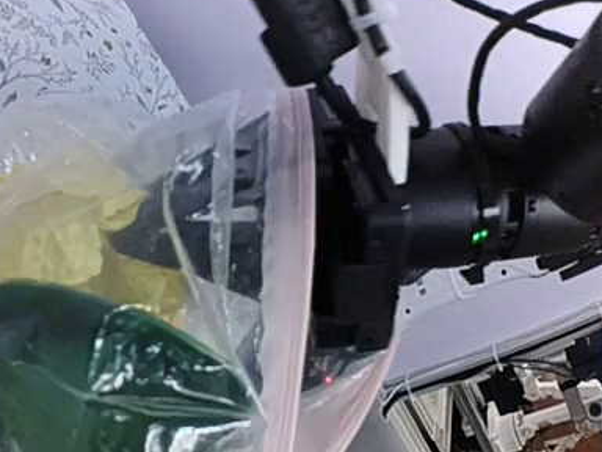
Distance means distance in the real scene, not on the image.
Between the spot at x=72, y=99 and the spot at x=344, y=358, the distance is 44.3 cm.
Seen from the camera, the spot at x=72, y=99 lies at a depth of 50.6 cm.
Seen from the camera, of the spot at x=344, y=358 and the spot at x=377, y=236 the further one is the spot at x=344, y=358.
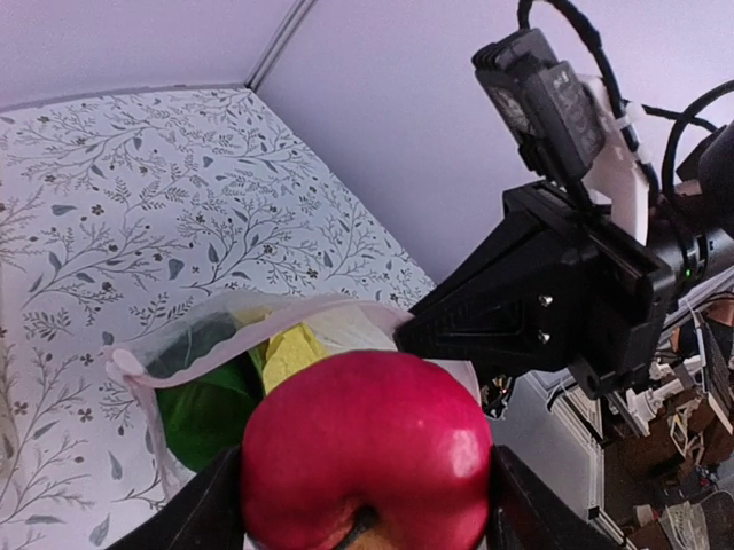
Between the spot at x=516, y=401 and the spot at x=627, y=517, the distance is 110.0 cm.
Seen from the camera, the spot at x=435, y=86 lies at a depth of 69.6 cm.
Seen from the camera, of the spot at x=569, y=384 and the spot at x=163, y=190 the further one is the spot at x=569, y=384.
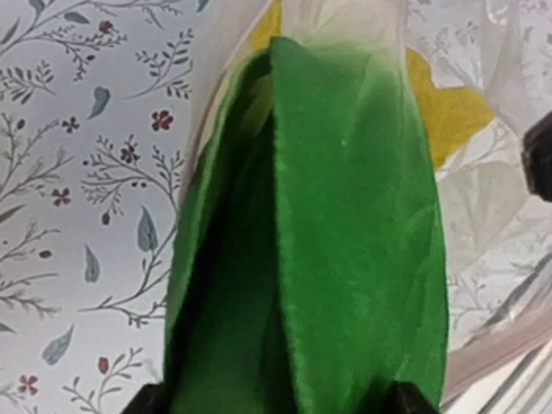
Between the spot at x=229, y=386 and the spot at x=510, y=297, the distance is 38.9 cm.
Seen from the camera, the spot at x=167, y=30 lies at a depth of 40.5 cm.
Seen from the camera, of the spot at x=529, y=152 and the spot at x=229, y=386 the further one is the spot at x=529, y=152.
